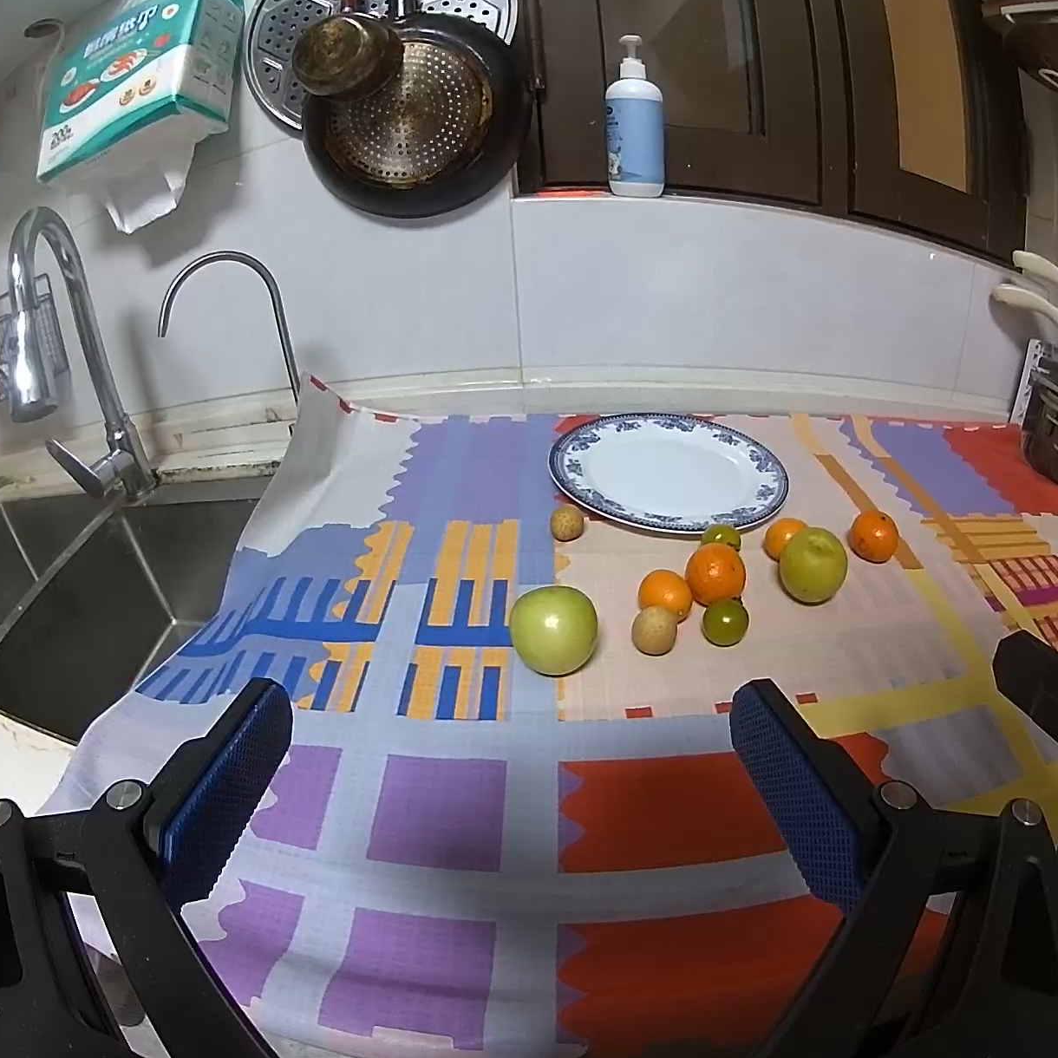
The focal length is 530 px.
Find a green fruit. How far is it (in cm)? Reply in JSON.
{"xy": [552, 624], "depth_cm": 27.6}
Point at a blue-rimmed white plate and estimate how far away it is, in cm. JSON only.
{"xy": [658, 472], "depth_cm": 47.3}
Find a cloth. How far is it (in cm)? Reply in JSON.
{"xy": [485, 859], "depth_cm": 20.5}
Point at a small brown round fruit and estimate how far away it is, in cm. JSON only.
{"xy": [567, 523], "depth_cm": 39.1}
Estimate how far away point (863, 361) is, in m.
0.517
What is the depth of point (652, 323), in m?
0.525
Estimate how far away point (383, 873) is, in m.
0.199
